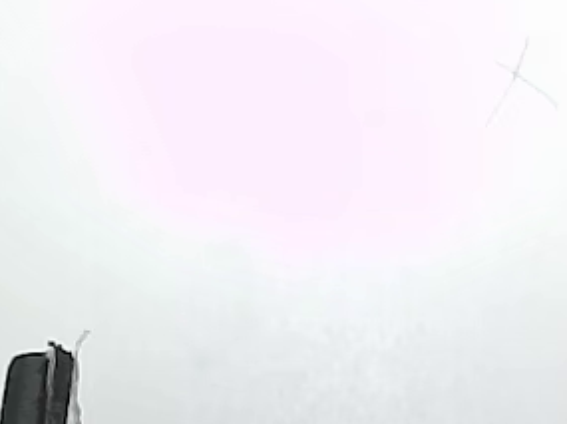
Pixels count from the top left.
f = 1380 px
the point at [472, 241] observed depth: 265 millimeters
the point at [20, 198] distance to camera: 257 millimeters
the point at [205, 231] camera depth: 259 millimeters
the point at [104, 345] depth from viewpoint: 249 millimeters
camera range to the point at [76, 120]: 264 millimeters
